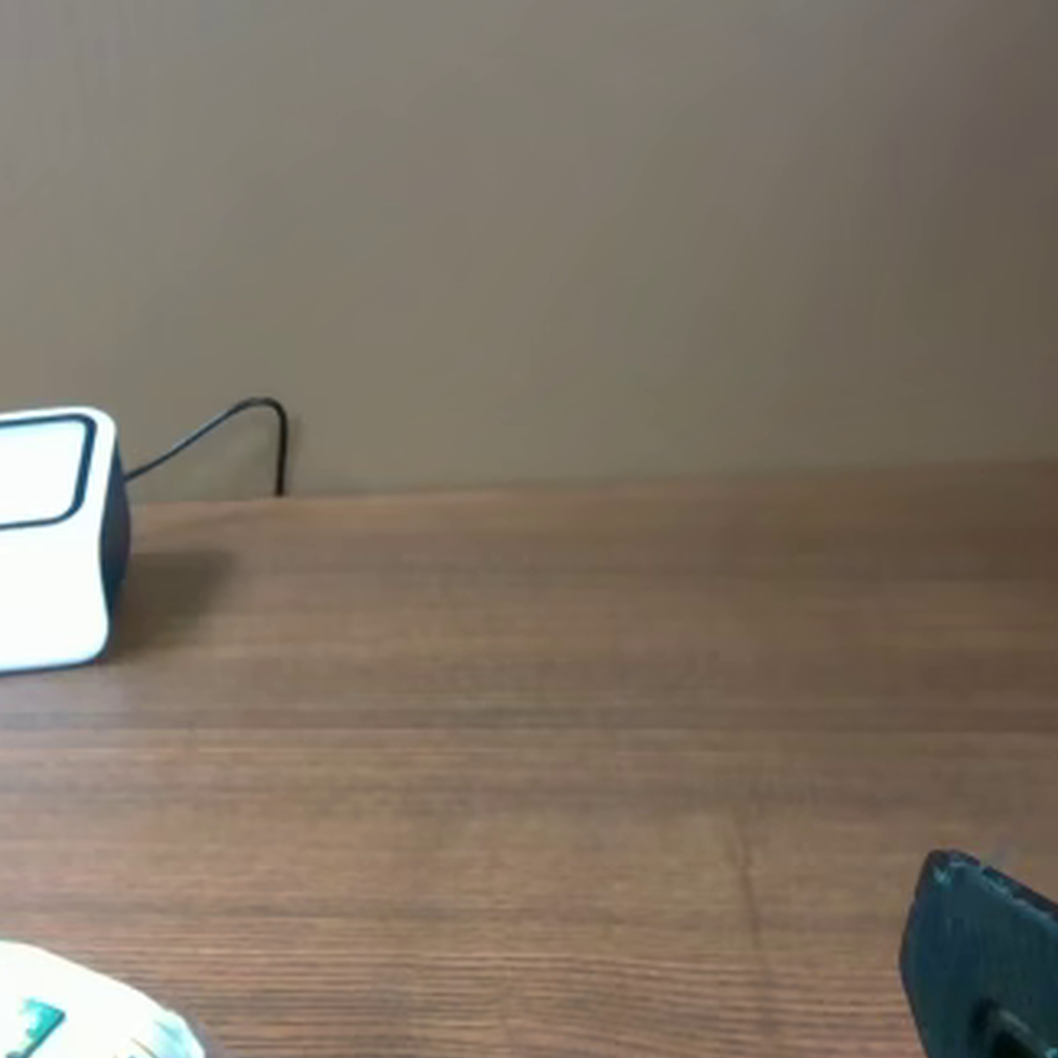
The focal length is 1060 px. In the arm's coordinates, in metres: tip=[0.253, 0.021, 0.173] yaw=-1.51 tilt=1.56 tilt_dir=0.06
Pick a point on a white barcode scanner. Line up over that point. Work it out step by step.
White barcode scanner: pixel (21, 548)
Spot straight below the gripper: below the image
Error right in the image: about -0.180 m
Error up in the image: about 0.349 m
Image right, in the arm's axes = (cos(yaw), sin(yaw)) = (cos(-1.51), sin(-1.51)) = (0.061, -0.998)
Image up, in the arm's axes = (-sin(yaw), cos(yaw)) = (0.998, 0.061)
Move = error right * image right + error up * image up = -0.180 * (0.061, -0.998) + 0.349 * (0.998, 0.061) = (0.337, 0.201) m
New position = tip + move = (0.253, 0.021) + (0.337, 0.201) = (0.590, 0.222) m
Length of the move = sqrt(0.337^2 + 0.201^2) = 0.392 m
Lined up to begin with (within 0.02 m)? 0.392 >= 0.02, so no
